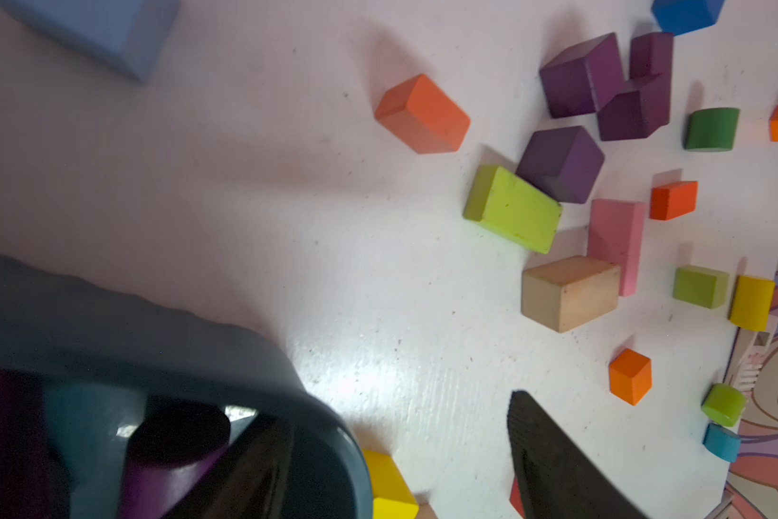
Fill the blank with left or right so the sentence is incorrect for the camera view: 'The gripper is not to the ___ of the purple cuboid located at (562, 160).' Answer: left
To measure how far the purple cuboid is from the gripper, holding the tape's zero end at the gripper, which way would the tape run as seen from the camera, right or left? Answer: right
